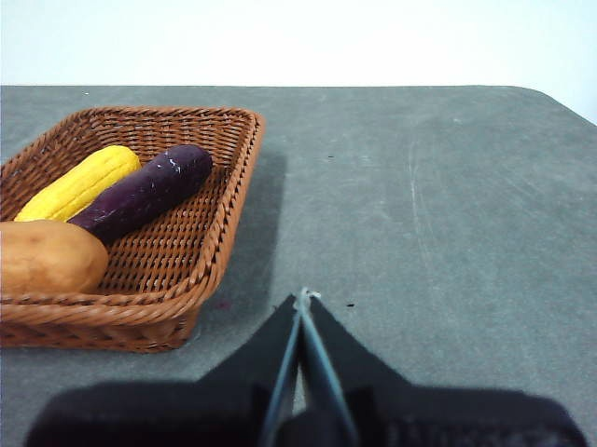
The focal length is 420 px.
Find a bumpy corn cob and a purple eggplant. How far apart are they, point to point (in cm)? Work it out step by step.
Bumpy corn cob: pixel (76, 190), depth ~ 31.9 cm
Purple eggplant: pixel (177, 172), depth ~ 34.9 cm
Offset across the image ~ 6.9 cm
Depth offset = 34.9 - 31.9 = 3.0 cm
Straight-line distance = sqrt(offset across the image**2 + depth offset**2) = sqrt(6.9**2 + 3.0**2) = 7.5 cm
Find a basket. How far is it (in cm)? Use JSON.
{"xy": [166, 267], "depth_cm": 31.0}
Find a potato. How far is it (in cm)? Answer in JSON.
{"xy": [50, 256], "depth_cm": 23.1}
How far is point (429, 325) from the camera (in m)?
0.278
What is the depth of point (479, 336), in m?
0.270
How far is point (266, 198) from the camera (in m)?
0.410
